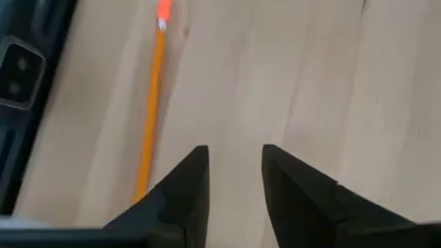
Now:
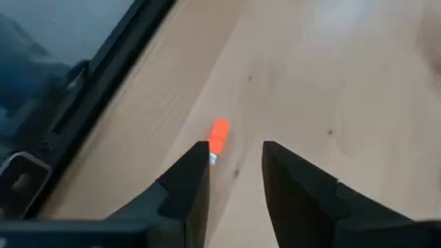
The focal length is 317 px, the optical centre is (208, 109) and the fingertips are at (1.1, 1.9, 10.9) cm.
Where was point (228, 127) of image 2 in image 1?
[172, 0]
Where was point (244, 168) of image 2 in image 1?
[193, 29]
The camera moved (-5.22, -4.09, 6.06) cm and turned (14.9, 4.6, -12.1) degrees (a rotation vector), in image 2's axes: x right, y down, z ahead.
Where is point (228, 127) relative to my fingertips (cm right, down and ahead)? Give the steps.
Match in image 1: (172, 0)
Lens distortion: small
Corrected for the turn = (172, 0) rotated by (-14.9, -4.6, 12.1) degrees = (163, 78)
Shift in x = 163 - 228 = -65 px
Pixels from centre = 163 - 208 = -45 px
Depth = (focal length * move right - pixels from centre * move ahead) / shift = (317 * (-5.22) - (-45) * 6.06) / (-65) = (-1654.74 - (-272.7)) / (-65) = -1382.04 / (-65) = 21.3 cm
Right of the camera = (x - centre x) * depth / focal length = (228 - 208) * 21.3 / 317 = 1.3 cm
Down from the camera = (y - centre y) * depth / focal length = (127 - 109) * 21.3 / 317 = 1.2 cm
From the fingertips = (right, down, depth) - fingertips = (1.3, 1.2, 21.3) - (1.1, 1.9, 10.9) = (0.2, -0.7, 10.4) cm
Would the fingertips close on that exact spot? no
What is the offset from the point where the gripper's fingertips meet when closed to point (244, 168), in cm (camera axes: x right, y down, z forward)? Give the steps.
Match in image 1: (193, 29)
Lens distortion: small
Corrected for the turn = (193, 29) rotated by (-14.9, -4.6, 12.1) degrees = (176, 108)
Shift in x = 176 - 244 = -68 px
Pixels from centre = 176 - 208 = -32 px
Depth = (focal length * move right - pixels from centre * move ahead) / shift = (317 * (-5.22) - (-32) * 6.06) / (-68) = (-1654.74 - (-193.92)) / (-68) = -1460.82 / (-68) = 21.5 cm
Right of the camera = (x - centre x) * depth / focal length = (244 - 208) * 21.5 / 317 = 2.4 cm
Down from the camera = (y - centre y) * depth / focal length = (168 - 109) * 21.5 / 317 = 4.0 cm
From the fingertips = (right, down, depth) - fingertips = (2.4, 4.0, 21.5) - (1.1, 1.9, 10.9) = (1.3, 2.1, 10.6) cm
Would the fingertips close on that exact spot? no
